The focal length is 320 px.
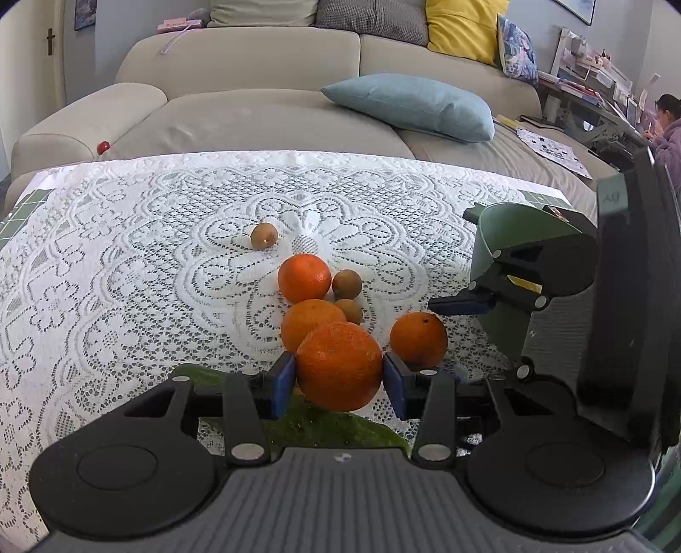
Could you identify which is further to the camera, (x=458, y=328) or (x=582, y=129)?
(x=582, y=129)

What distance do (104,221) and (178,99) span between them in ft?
2.530

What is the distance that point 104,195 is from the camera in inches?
14.31

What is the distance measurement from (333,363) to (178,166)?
455mm

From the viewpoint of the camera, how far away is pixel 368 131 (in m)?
0.669

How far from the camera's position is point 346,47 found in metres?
0.993

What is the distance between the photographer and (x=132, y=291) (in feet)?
0.817

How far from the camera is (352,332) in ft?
0.514

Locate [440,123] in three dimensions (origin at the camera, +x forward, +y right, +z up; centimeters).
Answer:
(68.7, 24.2, 39.6)

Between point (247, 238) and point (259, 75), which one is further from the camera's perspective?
point (259, 75)

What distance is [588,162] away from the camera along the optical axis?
91.1cm

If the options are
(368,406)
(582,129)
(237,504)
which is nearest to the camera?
(237,504)

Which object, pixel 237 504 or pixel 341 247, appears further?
pixel 341 247

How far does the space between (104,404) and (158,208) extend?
0.265 metres

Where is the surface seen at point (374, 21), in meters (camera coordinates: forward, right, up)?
(0.964, 0.132, 1.070)

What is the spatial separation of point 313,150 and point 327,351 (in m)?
0.492

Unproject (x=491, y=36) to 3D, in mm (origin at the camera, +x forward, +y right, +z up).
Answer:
(1023, 700, 1162)

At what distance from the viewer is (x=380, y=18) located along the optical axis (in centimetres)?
95.8

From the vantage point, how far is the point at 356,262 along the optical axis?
32.0cm

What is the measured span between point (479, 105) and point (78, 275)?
3.055ft

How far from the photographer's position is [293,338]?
21.0 cm

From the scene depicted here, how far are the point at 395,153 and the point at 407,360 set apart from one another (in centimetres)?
53.2

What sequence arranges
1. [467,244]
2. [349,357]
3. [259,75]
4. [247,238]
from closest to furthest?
[349,357] → [247,238] → [467,244] → [259,75]
